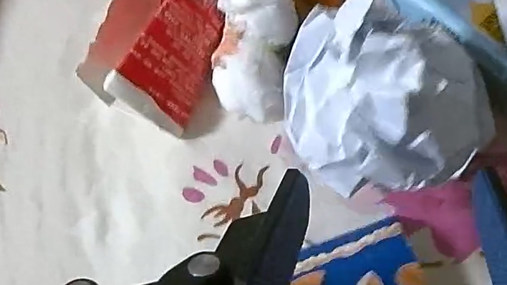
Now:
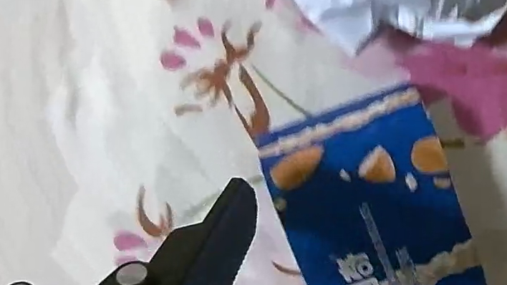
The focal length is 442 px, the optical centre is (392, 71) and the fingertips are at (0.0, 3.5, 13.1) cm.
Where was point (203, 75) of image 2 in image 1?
[220, 208]
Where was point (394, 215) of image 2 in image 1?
out of view
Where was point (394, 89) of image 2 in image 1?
[381, 224]
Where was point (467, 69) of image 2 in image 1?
[443, 201]
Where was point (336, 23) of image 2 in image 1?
[332, 172]
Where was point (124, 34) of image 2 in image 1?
[147, 169]
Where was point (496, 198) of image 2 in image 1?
out of view
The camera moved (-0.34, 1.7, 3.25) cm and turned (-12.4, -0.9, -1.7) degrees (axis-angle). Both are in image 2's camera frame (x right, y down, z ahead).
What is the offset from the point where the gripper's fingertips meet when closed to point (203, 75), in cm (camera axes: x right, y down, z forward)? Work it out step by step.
In image 1: (220, 208)
Lens distortion: too large to triangulate
Estimated depth ≈ 15.4 cm
Right of the camera ≈ -7.0 cm
Down from the camera ≈ 0.1 cm
From the fingertips = (right, down, depth) − fingertips = (-7.0, 0.1, 15.4) − (0.0, 3.5, 13.1) = (-7.0, -3.4, 2.3) cm
Is that point where the fingertips would close? no
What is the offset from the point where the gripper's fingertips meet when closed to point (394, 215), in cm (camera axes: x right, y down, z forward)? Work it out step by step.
In image 1: out of view, so can't triangulate
Estimated depth ≈ 12.7 cm
Right of the camera ≈ 0.1 cm
Down from the camera ≈ 4.3 cm
From the fingertips = (right, down, depth) − fingertips = (0.1, 4.3, 12.7) − (0.0, 3.5, 13.1) = (0.1, 0.8, -0.4) cm
Is that point where the fingertips would close? yes
